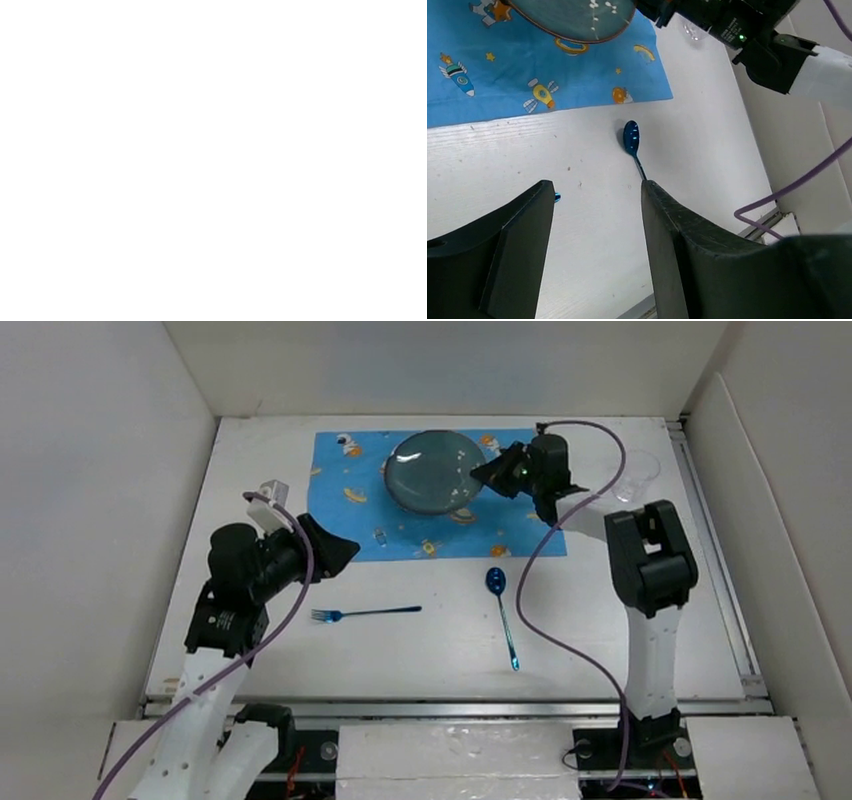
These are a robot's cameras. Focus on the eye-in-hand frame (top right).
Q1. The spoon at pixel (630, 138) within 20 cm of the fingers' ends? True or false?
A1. false

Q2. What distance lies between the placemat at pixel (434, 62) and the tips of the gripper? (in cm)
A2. About 28.8 cm straight-line.

